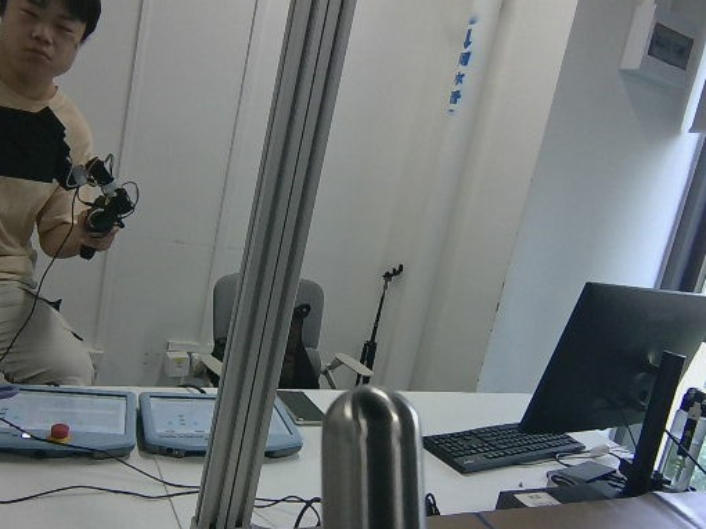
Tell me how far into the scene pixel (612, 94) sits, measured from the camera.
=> About 259.0 cm
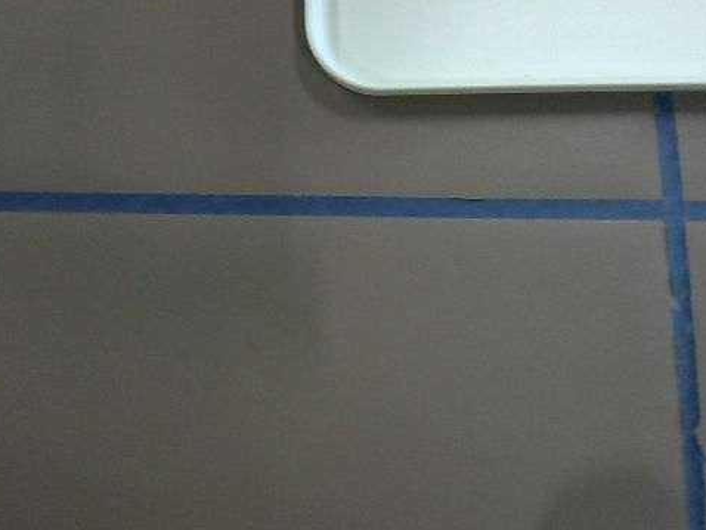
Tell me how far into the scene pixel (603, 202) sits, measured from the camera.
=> About 32.7 cm
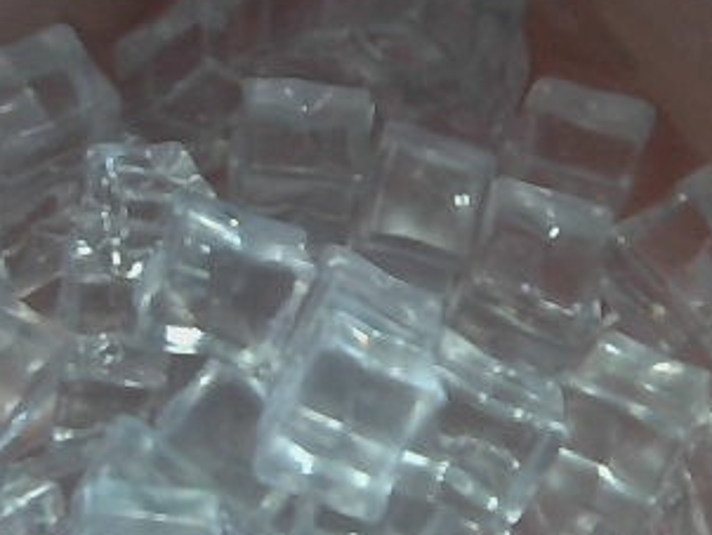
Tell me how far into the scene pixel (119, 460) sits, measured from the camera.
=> About 18.1 cm
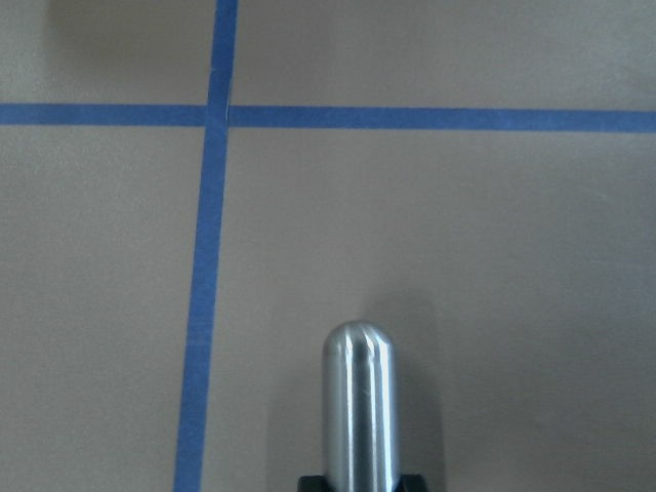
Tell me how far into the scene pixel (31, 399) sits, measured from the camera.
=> About 17.9 cm
